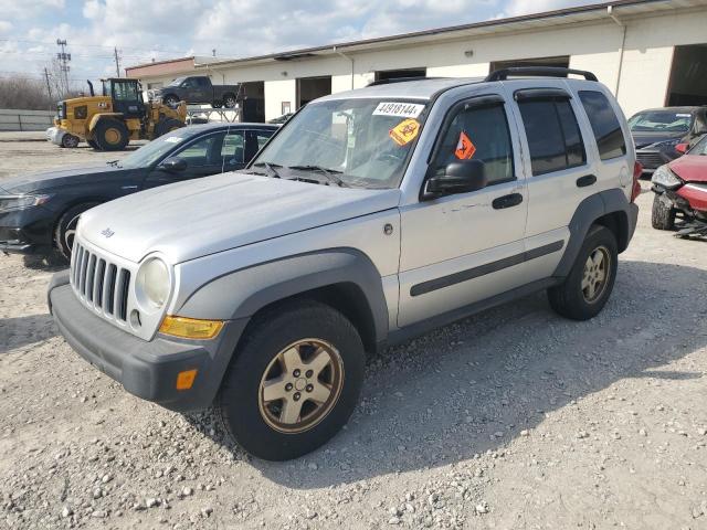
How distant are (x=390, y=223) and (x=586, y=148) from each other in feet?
7.04

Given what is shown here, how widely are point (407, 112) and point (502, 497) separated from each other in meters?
2.26

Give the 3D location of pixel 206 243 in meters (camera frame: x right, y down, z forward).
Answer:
(-0.70, -0.10, 2.62)

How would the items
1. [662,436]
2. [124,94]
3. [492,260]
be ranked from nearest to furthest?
[662,436] → [492,260] → [124,94]

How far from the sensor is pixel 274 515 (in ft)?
8.44

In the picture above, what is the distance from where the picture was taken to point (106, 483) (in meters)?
2.76

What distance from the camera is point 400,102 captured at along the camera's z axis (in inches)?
141

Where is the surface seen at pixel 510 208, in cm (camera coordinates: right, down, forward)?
(106, -38, 372)

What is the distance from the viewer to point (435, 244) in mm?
3326

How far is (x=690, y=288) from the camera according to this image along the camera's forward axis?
554cm

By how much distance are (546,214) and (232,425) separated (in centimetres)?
266

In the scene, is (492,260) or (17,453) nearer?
(17,453)

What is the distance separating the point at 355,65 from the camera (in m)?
23.8

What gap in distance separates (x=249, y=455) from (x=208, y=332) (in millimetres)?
862

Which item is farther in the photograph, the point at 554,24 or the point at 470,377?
the point at 554,24

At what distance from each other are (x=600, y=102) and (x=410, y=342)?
2.54m

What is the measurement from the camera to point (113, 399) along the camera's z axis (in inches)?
138

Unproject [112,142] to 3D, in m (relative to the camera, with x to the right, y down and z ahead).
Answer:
(-10.03, -5.07, 23.02)

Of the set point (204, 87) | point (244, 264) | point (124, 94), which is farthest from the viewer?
point (204, 87)

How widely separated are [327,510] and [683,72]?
60.6 feet

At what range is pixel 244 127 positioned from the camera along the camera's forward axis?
6.96m

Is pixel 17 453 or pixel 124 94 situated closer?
pixel 17 453

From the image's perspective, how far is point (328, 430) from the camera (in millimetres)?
3027
